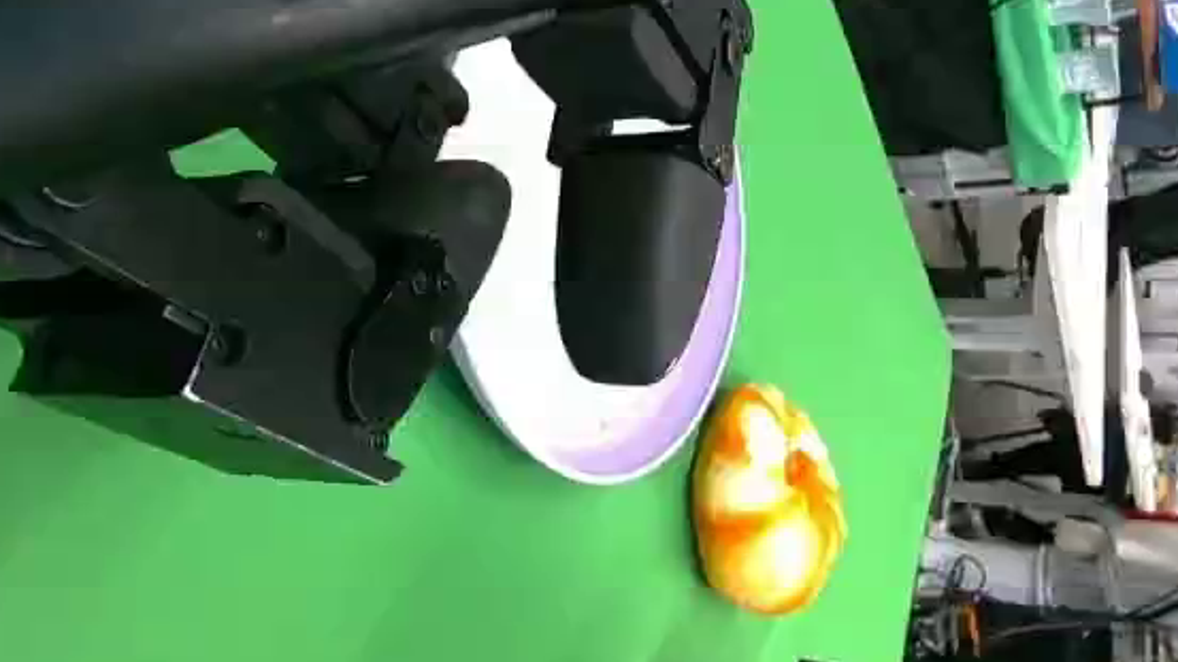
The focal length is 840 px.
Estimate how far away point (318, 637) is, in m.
0.223
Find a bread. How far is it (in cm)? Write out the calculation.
Location: (767, 499)
Endpoints: (767, 384), (767, 614)
Size in pixels = 614 − 384 = 230 px
Real size ≈ 10.5 cm
Depth = focal length × real size / size in pixels = 840 × 10.5 / 230 = 38.3 cm
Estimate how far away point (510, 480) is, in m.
0.290
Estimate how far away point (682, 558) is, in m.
0.379
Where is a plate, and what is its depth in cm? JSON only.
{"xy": [657, 405], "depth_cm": 35.5}
